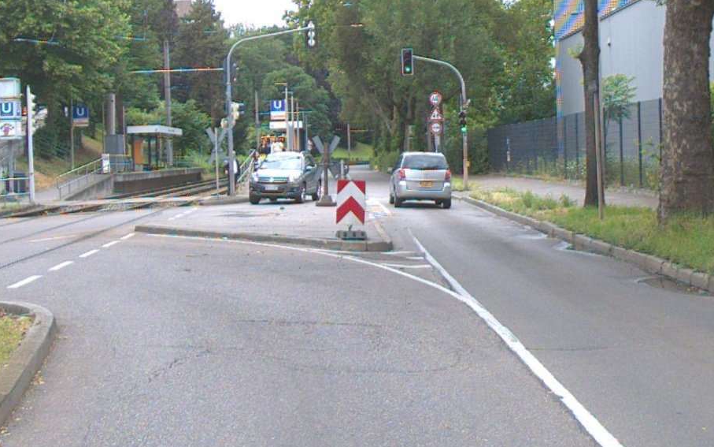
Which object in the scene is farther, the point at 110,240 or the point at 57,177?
the point at 57,177

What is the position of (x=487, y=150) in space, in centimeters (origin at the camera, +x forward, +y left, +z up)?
(7640, -787, 419)

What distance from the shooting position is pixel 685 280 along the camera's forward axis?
1651 cm

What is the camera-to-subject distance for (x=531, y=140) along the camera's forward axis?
195 ft

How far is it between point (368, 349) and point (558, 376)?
67.7 inches

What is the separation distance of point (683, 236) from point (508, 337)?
790 cm

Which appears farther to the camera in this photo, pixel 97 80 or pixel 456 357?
pixel 97 80

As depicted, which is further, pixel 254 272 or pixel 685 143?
pixel 685 143

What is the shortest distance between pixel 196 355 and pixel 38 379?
155 centimetres

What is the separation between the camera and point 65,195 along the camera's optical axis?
177 feet

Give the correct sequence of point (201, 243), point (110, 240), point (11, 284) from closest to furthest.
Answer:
1. point (11, 284)
2. point (201, 243)
3. point (110, 240)

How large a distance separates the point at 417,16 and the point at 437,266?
48.4 m

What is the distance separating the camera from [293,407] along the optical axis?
7.81 meters

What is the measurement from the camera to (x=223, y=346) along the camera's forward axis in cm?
1031

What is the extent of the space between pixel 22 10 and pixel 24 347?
50.4 m

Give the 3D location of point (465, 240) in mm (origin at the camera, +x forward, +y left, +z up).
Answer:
(24103, -2052, -289)

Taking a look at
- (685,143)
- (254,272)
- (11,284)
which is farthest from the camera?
(685,143)

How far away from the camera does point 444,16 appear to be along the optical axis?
67.4 metres

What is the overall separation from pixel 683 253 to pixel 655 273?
1.88 feet

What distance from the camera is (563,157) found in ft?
169

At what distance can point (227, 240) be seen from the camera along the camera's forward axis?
23.4 m

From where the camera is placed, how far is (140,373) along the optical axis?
9069 millimetres

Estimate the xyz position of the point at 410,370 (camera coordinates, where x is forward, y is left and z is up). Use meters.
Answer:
(9.27, -0.39, -1.01)
